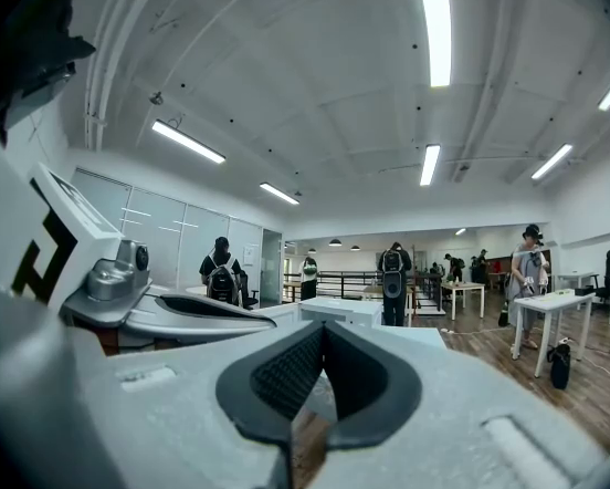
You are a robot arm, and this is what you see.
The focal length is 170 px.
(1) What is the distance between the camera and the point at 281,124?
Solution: Around 2.62 metres
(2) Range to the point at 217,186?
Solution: Around 3.54 metres
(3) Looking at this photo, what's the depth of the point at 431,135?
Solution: Around 2.21 metres
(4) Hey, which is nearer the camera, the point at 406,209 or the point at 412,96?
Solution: The point at 412,96
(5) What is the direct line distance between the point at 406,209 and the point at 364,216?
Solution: Around 1.14 metres
